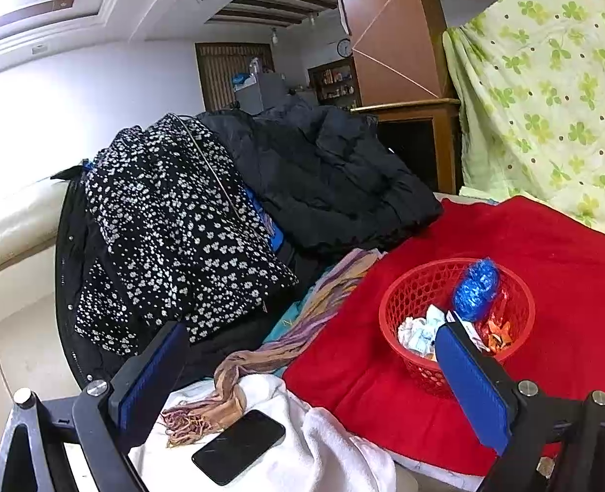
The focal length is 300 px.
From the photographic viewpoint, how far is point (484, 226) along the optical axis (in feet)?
2.469

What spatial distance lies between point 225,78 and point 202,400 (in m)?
4.925

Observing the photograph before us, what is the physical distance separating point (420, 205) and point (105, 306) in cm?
75.0

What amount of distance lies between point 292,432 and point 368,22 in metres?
1.425

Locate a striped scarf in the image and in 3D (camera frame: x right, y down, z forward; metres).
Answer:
[310, 320], at (0.015, 0.136, 0.542)

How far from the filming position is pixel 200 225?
1.621ft

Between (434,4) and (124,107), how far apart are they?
3.783 meters

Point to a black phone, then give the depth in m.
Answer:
[238, 446], 0.372 m

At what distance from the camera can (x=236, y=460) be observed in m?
0.348

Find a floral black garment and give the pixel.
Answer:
(174, 226)

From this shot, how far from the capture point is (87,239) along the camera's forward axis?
0.546 meters

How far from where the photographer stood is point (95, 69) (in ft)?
8.974

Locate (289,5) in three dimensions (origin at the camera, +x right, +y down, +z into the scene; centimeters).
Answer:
(-21.4, -350.5, 336.4)

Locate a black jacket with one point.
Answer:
(330, 182)

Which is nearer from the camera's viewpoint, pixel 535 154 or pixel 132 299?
pixel 132 299

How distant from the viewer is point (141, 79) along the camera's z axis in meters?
3.257

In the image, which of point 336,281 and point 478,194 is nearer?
point 336,281

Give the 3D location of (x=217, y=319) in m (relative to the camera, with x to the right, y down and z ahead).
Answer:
(-0.148, 0.127, 0.496)

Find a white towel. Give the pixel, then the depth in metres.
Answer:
(325, 466), 0.325 metres

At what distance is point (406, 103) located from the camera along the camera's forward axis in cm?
105.5

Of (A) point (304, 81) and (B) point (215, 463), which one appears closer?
(B) point (215, 463)

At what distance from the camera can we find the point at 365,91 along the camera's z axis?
46.57 inches
